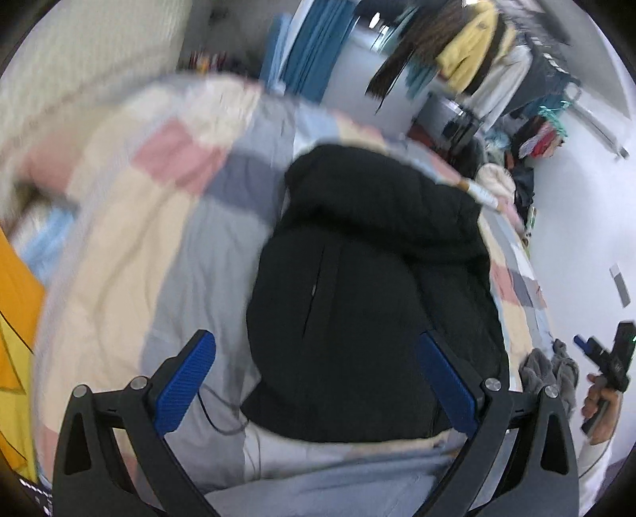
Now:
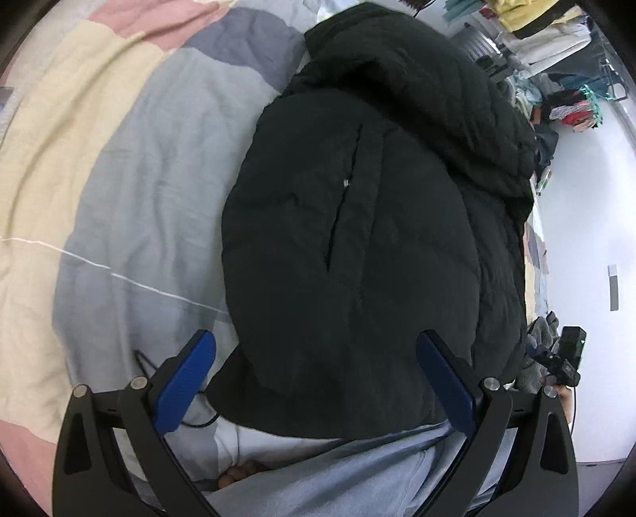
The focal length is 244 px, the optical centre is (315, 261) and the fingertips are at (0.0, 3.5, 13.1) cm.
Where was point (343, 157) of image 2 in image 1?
[311, 272]
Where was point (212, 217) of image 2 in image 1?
[240, 315]
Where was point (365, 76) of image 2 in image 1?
[322, 212]
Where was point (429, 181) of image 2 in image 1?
[378, 273]
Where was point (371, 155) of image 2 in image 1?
[330, 266]
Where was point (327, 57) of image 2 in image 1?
[296, 201]
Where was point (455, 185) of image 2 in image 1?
[407, 269]
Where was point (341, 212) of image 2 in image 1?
[311, 308]
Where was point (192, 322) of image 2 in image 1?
[231, 374]
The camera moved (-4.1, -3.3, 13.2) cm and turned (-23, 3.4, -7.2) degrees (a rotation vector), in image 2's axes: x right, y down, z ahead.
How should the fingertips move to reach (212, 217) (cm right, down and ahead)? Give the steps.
Match in image 1: (240, 315)
Lens distortion: small
Corrected for the turn = (240, 315) rotated by (23, -3.4, 7.2) degrees = (224, 205)
Parallax in x = 224 - 212 = 12 px
Pixels from centre = 224 - 315 = -91 px
Depth = (focal length * move right - pixels from centre * move ahead) / parallax = (244 * (-4.1) - (-91) * 13.2) / 12 = (-1000.4 - (-1201.2)) / 12 = 200.8 / 12 = 16.7 cm
Right of the camera ≈ -7.7 cm
Down from the camera ≈ -3.3 cm
From the fingertips = (right, down, depth) - fingertips = (-7.7, -3.3, 16.7) - (0.0, 3.5, 13.1) = (-7.7, -6.8, 3.6) cm
If I closed now, would that point be between the fingertips? no
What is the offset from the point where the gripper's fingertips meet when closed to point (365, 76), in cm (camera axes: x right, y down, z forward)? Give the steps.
Match in image 1: (322, 212)
Lens distortion: too large to triangulate
Estimated depth ≈ 20.1 cm
Right of the camera ≈ 5.4 cm
Down from the camera ≈ -19.8 cm
From the fingertips = (right, down, depth) - fingertips = (5.4, -19.8, 20.1) - (0.0, 3.5, 13.1) = (5.4, -23.3, 7.0) cm
If I closed now, would that point be between the fingertips? no
